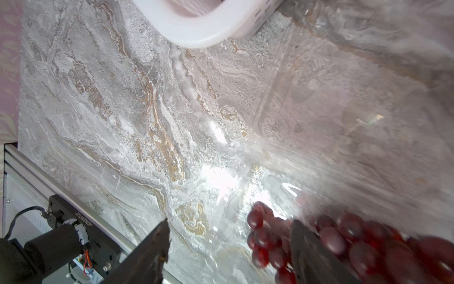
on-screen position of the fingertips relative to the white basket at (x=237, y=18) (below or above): below
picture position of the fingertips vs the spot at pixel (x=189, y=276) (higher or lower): higher
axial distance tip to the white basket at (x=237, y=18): 27 mm
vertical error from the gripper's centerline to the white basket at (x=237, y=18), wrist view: 102 mm up
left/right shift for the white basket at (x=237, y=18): 4 mm to the right
